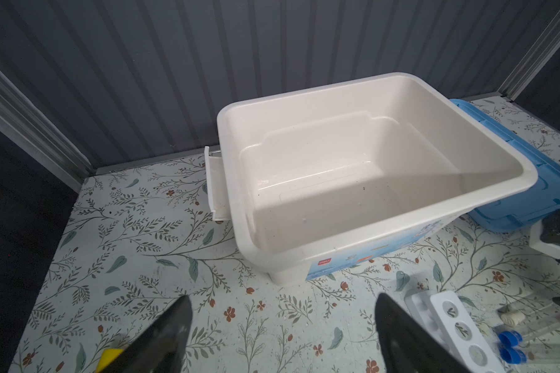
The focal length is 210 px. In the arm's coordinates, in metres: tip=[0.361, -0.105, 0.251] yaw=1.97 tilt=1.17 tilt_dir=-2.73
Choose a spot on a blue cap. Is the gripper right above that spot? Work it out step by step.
Blue cap: pixel (511, 355)
Going straight down, the gripper lands at: (288, 352)
Gap right in the picture ≈ 0.278 m
Gap up in the picture ≈ -0.008 m
Picture right, in the arm's axes = (cos(yaw), sin(yaw)) = (cos(1.97), sin(1.97)) = (-0.389, 0.921)
Picture up, in the arm's axes = (-sin(yaw), cos(yaw)) = (-0.921, -0.389)
Move = gap right * picture right + gap up * picture up = 0.278 * (-0.389, 0.921) + (-0.008) * (-0.921, -0.389) = (-0.101, 0.259) m
New position = tip + move = (0.361, -0.105) + (-0.101, 0.259) = (0.260, 0.154) m
Distance to move = sqrt((-0.101)^2 + 0.259^2) = 0.278 m
Lined up (within 0.02 m)? 0.278 >= 0.02, so no
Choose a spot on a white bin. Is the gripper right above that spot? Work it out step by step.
White bin: pixel (355, 163)
Going straight down, the gripper lands at: (288, 352)
Gap right in the picture ≈ 0.156 m
Gap up in the picture ≈ 0.303 m
Picture right, in the arm's axes = (cos(yaw), sin(yaw)) = (cos(1.97), sin(1.97)) = (-0.389, 0.921)
Picture up, in the arm's axes = (-sin(yaw), cos(yaw)) = (-0.921, -0.389)
Move = gap right * picture right + gap up * picture up = 0.156 * (-0.389, 0.921) + 0.303 * (-0.921, -0.389) = (-0.340, 0.026) m
New position = tip + move = (0.361, -0.105) + (-0.340, 0.026) = (0.021, -0.079) m
Distance to move = sqrt((-0.340)^2 + 0.026^2) = 0.341 m
Lined up (within 0.02 m)? 0.341 >= 0.02, so no
